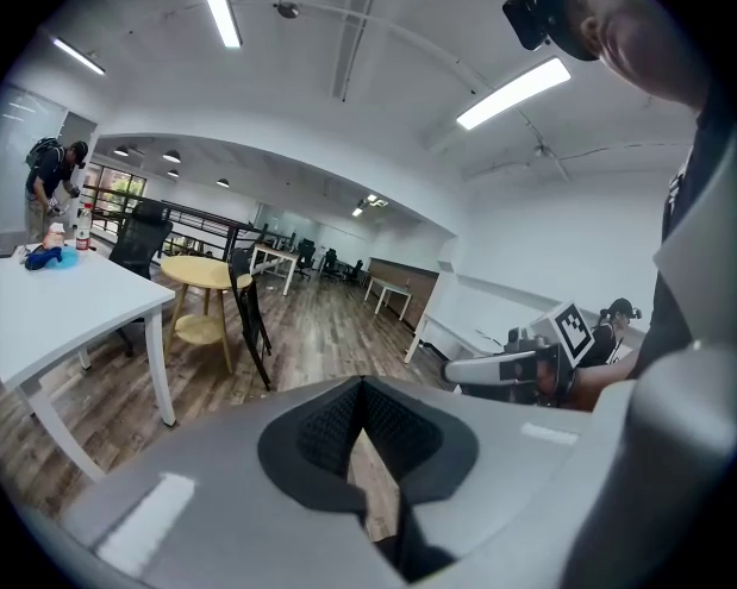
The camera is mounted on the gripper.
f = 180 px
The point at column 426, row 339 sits 332.8 cm from the camera.
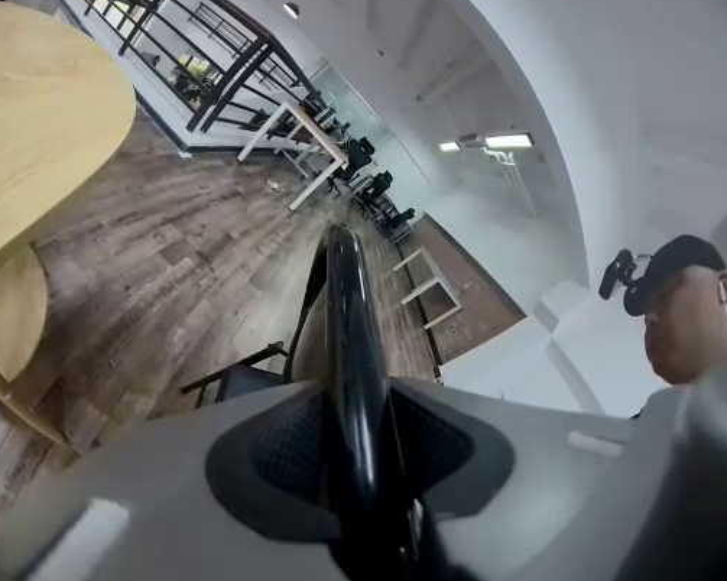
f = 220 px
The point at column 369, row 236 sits 425.3 cm from the camera.
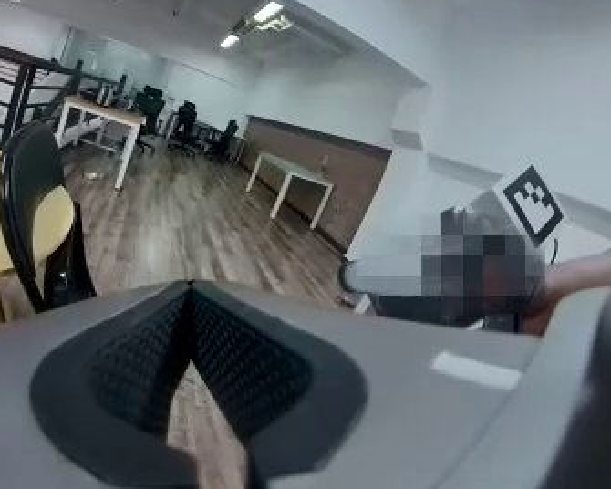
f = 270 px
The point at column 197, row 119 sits 496.2 cm from the camera.
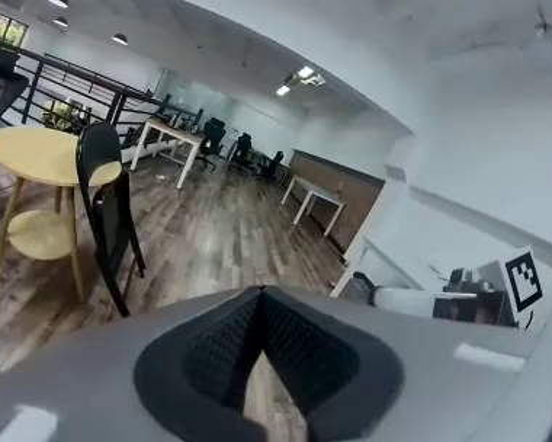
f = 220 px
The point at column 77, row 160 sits 52.7 cm from the camera.
